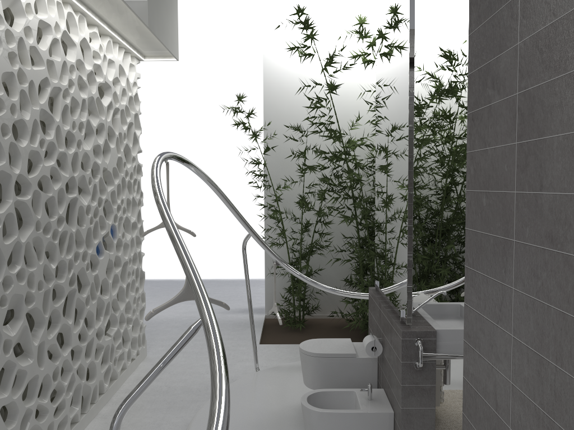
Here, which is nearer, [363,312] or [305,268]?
[363,312]

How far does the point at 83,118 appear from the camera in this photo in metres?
3.78

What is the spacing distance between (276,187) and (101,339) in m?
3.41

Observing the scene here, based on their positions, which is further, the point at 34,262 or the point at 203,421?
the point at 203,421

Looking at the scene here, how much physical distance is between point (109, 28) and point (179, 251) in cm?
262

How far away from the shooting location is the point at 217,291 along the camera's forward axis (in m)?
8.51

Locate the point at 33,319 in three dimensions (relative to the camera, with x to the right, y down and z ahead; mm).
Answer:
(-1578, 652, 3100)

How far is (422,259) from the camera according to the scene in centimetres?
601

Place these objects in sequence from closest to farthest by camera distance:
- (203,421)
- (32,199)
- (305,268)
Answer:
(32,199), (203,421), (305,268)

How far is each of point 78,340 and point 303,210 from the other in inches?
151

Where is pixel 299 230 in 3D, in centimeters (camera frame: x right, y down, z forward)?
(18, 21, 690)

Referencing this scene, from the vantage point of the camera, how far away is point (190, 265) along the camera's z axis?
234cm

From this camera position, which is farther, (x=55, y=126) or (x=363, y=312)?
(x=363, y=312)

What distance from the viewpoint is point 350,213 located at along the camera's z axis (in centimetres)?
688

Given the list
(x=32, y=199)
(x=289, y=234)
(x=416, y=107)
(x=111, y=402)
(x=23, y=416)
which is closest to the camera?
(x=23, y=416)

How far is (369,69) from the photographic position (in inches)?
266

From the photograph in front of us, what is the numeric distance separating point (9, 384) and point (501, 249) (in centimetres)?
267

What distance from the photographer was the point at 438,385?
352 cm

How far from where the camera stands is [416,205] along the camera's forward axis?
587 cm

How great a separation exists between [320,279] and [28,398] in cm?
443

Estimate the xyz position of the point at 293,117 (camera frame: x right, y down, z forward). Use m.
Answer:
(0.09, -1.33, 6.81)

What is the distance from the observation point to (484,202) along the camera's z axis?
1.58 meters

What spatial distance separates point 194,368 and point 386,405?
245 cm
